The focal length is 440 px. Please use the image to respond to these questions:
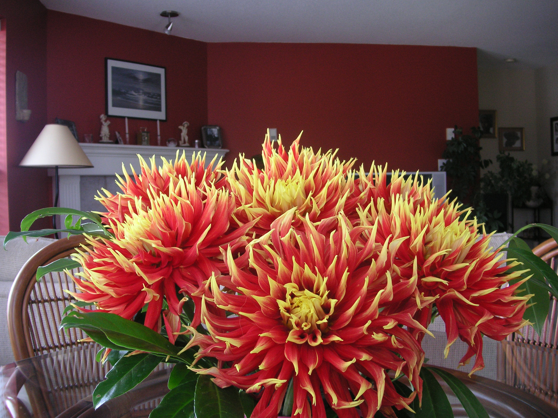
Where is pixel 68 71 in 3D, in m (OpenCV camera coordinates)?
(-2.15, -1.40, 4.52)

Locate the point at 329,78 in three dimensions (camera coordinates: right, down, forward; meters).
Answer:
(0.66, -1.69, 5.74)

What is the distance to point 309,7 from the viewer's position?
176 inches

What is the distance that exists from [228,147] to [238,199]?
211 inches

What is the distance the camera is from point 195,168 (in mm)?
366

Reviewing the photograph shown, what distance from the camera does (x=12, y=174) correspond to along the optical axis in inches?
148

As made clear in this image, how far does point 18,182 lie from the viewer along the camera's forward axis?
3859 mm

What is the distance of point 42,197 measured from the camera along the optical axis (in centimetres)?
438

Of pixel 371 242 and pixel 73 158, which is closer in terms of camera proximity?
pixel 371 242

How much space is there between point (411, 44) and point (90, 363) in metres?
6.12

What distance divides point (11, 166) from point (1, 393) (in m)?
3.83

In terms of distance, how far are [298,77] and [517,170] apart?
3553mm

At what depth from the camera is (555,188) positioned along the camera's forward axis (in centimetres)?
723

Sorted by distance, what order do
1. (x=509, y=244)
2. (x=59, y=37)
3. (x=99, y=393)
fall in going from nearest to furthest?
(x=99, y=393) → (x=509, y=244) → (x=59, y=37)

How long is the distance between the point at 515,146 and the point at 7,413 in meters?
8.54

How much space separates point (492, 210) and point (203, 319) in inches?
259

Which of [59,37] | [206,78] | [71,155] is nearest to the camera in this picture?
[71,155]

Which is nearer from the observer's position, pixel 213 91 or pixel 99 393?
pixel 99 393

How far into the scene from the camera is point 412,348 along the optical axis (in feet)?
0.72

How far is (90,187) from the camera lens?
15.4 feet

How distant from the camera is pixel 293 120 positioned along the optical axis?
5.67 metres

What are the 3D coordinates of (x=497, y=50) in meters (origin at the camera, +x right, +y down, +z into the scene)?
(3.08, -2.24, 6.23)

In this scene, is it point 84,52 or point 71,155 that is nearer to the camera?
point 71,155
